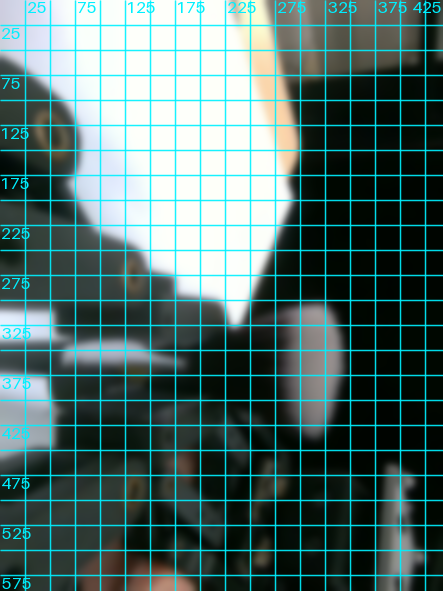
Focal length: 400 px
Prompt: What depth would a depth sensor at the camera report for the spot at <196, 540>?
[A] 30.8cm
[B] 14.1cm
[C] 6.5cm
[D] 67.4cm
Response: B

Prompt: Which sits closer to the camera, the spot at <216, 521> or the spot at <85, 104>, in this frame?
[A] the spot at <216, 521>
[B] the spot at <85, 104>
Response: A

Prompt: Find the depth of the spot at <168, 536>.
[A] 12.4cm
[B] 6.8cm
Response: A

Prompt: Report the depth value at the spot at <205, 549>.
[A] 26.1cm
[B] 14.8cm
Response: B

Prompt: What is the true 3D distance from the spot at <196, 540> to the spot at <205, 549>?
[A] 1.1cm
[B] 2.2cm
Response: A

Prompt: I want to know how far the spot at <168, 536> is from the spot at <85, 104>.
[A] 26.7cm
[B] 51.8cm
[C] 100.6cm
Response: A

